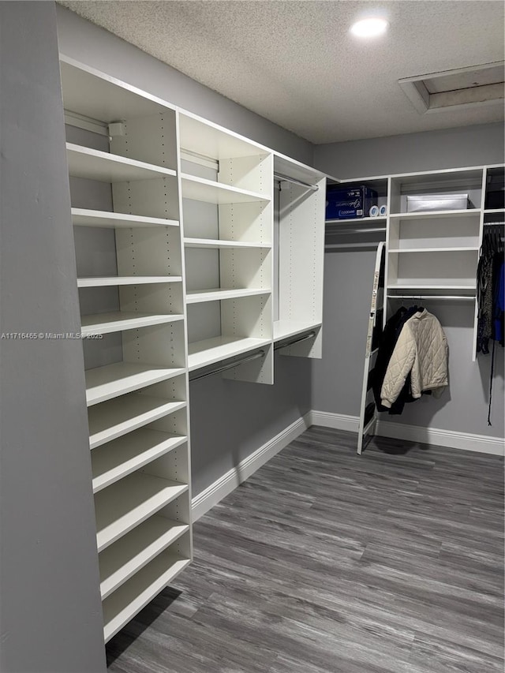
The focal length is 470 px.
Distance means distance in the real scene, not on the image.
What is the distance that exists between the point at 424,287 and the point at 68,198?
297 cm

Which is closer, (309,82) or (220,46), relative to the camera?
(220,46)

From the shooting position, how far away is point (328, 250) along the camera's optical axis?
4293 mm

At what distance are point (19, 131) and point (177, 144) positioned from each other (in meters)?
0.85

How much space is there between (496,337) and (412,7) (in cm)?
238

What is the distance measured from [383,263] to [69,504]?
3022mm

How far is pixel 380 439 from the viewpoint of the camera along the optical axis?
4188mm

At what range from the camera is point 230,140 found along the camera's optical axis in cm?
244

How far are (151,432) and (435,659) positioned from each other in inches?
59.0

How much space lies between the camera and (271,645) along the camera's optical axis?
6.50ft

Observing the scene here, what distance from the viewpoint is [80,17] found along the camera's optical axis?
1943 millimetres

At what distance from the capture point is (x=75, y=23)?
1.93 metres

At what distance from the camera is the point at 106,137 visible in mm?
2109

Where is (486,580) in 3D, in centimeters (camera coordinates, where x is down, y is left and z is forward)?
(122, -117, 238)

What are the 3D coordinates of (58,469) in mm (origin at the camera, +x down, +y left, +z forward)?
(384, 562, 1376)

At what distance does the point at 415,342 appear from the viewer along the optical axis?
3.58m

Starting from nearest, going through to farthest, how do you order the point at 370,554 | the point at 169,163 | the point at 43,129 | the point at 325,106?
the point at 43,129, the point at 169,163, the point at 370,554, the point at 325,106

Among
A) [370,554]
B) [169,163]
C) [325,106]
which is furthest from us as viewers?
[325,106]

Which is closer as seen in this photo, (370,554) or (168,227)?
(168,227)

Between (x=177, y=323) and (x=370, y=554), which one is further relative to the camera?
(x=370, y=554)

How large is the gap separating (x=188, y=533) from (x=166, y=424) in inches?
20.7

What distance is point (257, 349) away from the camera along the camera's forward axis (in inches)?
113

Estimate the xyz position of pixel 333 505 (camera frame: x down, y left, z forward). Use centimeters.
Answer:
(111, -53, 311)
